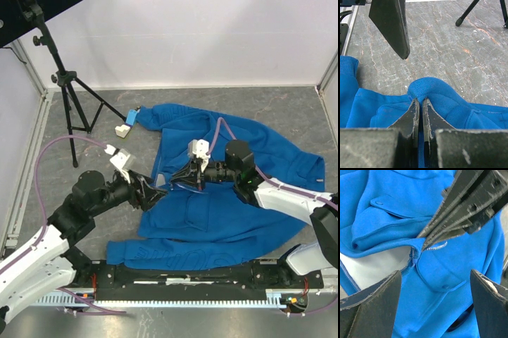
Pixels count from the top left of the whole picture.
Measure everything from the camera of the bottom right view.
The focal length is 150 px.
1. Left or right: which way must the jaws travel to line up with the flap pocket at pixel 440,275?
right
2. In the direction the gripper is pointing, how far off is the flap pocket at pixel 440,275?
4.4 in
